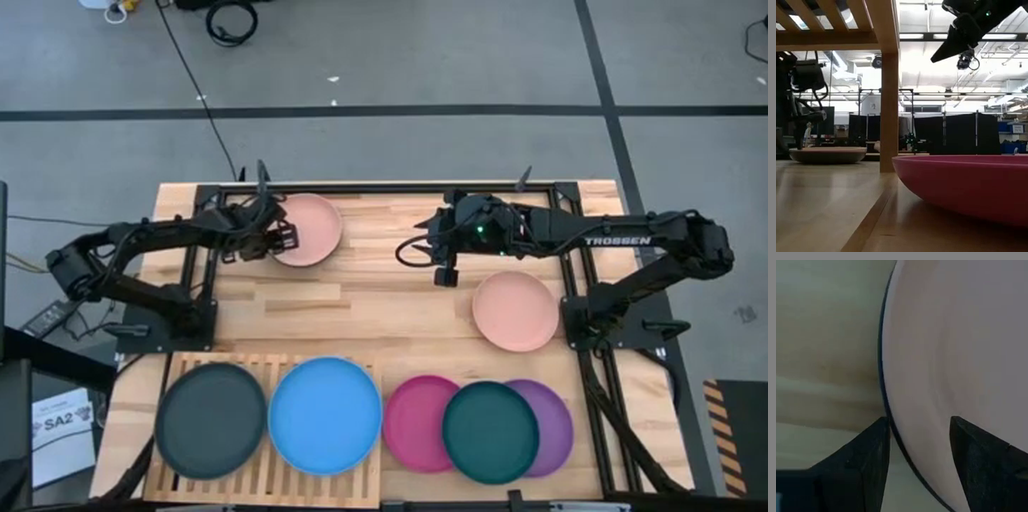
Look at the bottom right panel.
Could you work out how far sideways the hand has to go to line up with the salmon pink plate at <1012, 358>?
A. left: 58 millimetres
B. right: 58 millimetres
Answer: B. right: 58 millimetres
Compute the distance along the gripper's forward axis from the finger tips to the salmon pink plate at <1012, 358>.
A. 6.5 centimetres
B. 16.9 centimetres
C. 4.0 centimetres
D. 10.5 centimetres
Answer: C. 4.0 centimetres
